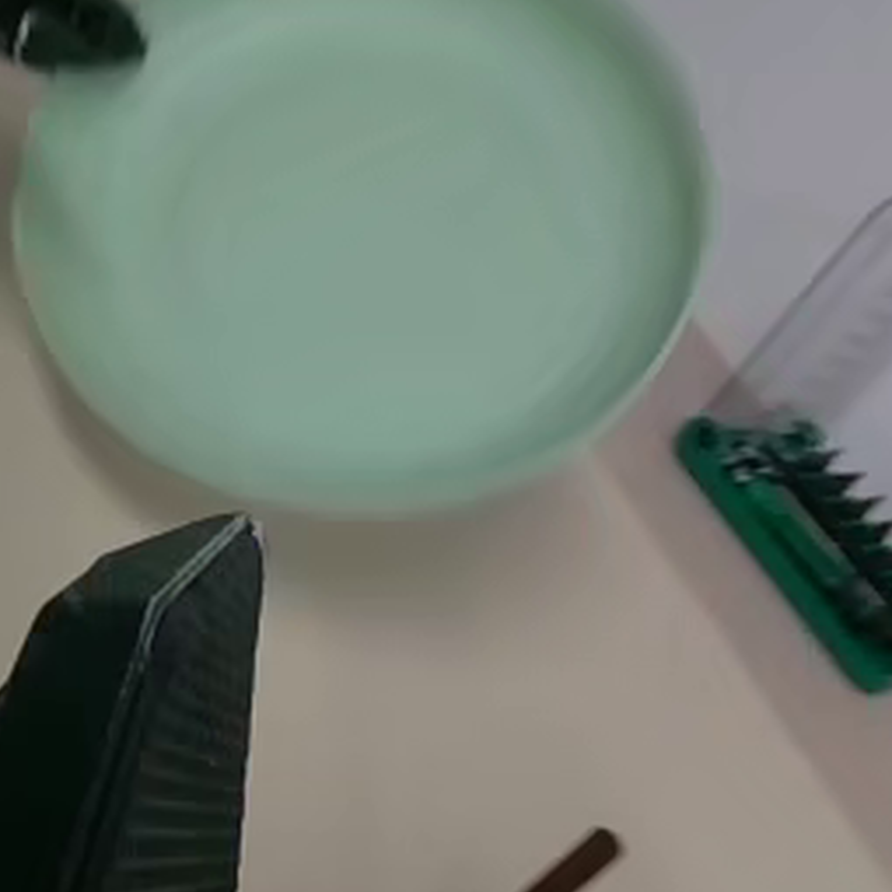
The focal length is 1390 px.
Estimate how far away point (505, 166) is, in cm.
42.0
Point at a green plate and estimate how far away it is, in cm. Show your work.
Location: (362, 253)
Edge pixels: (15, 220), (711, 220)
Size in the image = 711 − 15 = 696 px
True size ≈ 20.0 cm
Depth = focal length × true size ÷ size in the image = 1390 × 20.0 ÷ 696 = 39.9 cm
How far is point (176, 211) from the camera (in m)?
0.418
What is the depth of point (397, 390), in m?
0.400
